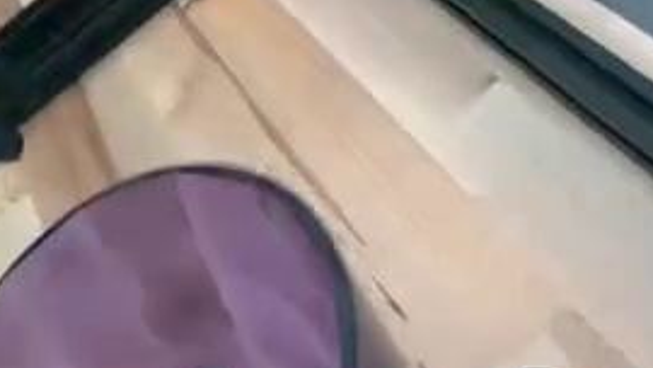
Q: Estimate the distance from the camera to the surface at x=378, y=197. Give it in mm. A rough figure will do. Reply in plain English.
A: The z-distance from the camera to the surface at x=378, y=197 is 336 mm.
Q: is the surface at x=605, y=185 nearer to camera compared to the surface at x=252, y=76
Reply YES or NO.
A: YES
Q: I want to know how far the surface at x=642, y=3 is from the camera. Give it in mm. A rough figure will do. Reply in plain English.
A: Relative to the camera, the surface at x=642, y=3 sits at a depth of 1267 mm.
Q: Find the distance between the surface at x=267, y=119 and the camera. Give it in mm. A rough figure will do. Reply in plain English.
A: The range from the camera to the surface at x=267, y=119 is 392 mm.
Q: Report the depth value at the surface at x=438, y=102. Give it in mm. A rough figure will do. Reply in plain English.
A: The camera sees the surface at x=438, y=102 at a depth of 351 mm.
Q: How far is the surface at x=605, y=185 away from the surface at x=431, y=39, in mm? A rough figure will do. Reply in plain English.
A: The distance of the surface at x=605, y=185 from the surface at x=431, y=39 is about 117 mm.
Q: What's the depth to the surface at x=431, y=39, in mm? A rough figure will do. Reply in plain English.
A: The distance from the camera to the surface at x=431, y=39 is 374 mm.
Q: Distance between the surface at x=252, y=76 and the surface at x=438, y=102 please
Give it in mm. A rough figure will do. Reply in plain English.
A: Between the surface at x=252, y=76 and the surface at x=438, y=102, the distance is 109 mm.
